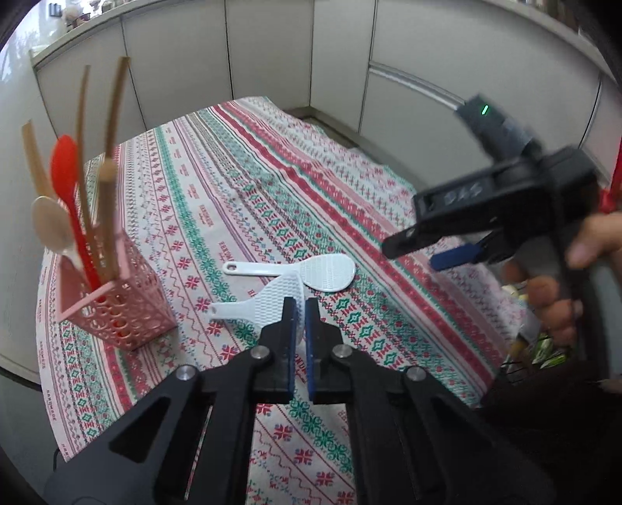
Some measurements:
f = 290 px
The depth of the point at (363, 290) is 9.5 inches.
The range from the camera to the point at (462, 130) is 21.4 inches.
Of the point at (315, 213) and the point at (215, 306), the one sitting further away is the point at (315, 213).
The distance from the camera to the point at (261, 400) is 2.4 inches.
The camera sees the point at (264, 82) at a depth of 36.4 inches.
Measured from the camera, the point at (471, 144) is 21.3 inches away.
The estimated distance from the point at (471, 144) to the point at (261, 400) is 30.8 inches.
